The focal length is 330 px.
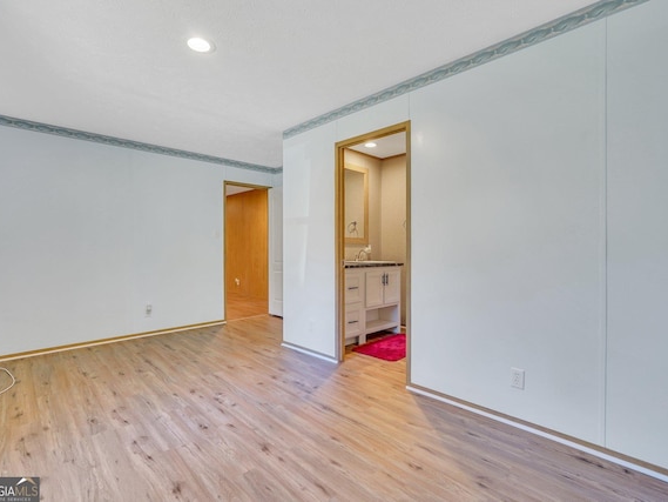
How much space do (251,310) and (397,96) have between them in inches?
181

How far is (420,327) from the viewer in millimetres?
2635

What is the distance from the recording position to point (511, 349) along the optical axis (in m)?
2.13

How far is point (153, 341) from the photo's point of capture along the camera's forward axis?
13.8 feet

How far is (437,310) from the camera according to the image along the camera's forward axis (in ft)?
8.28

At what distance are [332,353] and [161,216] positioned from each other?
299 centimetres

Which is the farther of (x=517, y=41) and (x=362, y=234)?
(x=362, y=234)

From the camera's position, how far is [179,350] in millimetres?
3820

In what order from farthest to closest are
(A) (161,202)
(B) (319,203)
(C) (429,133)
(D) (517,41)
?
(A) (161,202), (B) (319,203), (C) (429,133), (D) (517,41)

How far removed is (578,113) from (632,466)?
192 cm

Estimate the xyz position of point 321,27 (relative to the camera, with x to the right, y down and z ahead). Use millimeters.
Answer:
(-78, -1372, 2045)

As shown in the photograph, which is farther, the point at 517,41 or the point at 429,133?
the point at 429,133

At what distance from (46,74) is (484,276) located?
364cm

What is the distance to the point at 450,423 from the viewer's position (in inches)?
85.9

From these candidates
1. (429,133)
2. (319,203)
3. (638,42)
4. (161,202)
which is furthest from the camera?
(161,202)

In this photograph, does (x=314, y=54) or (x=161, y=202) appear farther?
(x=161, y=202)

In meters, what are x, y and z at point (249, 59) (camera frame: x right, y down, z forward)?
(-0.61, -1.38, 2.40)

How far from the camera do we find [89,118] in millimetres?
3516

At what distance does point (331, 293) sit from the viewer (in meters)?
3.40

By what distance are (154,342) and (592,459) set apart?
171 inches

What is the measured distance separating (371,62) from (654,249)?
2078 millimetres

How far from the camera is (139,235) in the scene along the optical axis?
14.3 ft

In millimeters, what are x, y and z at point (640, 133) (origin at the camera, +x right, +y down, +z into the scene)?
(1575, -603, 1674)
